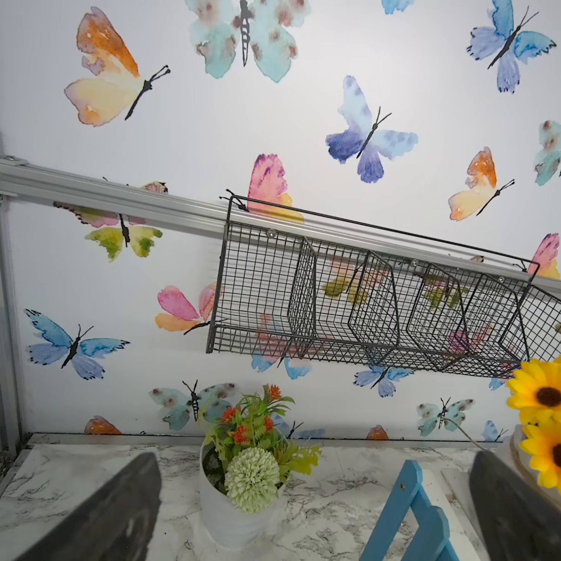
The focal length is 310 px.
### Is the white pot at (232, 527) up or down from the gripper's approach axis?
Down.

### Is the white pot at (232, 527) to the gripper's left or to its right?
Left.

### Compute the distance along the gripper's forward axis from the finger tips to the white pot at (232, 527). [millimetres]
About 170 millimetres.

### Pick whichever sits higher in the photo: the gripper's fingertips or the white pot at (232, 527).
The gripper's fingertips.

